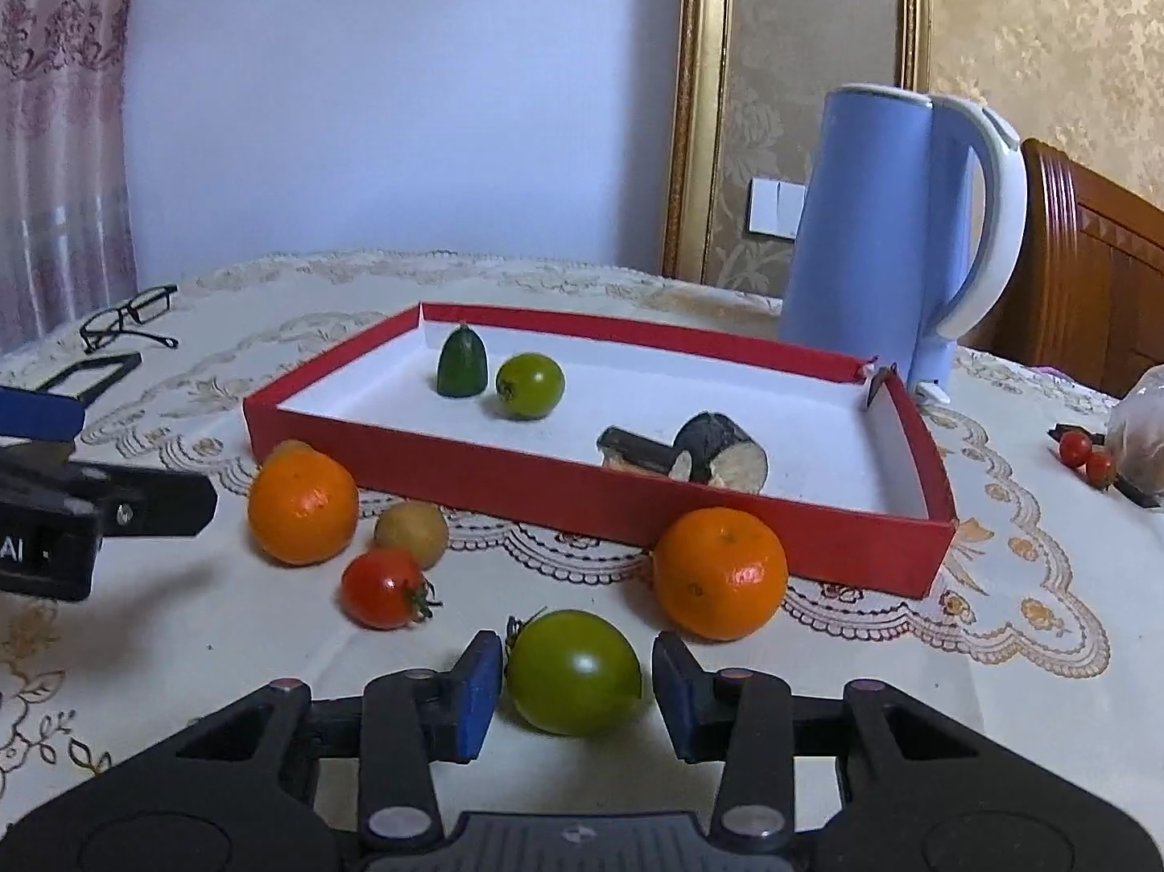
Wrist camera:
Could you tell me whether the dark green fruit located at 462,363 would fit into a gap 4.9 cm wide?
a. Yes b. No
a.
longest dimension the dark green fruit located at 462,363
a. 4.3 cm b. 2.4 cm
a.
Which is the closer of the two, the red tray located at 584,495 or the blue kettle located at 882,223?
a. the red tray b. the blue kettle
a.
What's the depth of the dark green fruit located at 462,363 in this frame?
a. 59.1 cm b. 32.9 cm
b.
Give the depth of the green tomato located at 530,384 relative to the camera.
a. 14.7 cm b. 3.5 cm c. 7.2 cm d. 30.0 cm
d.
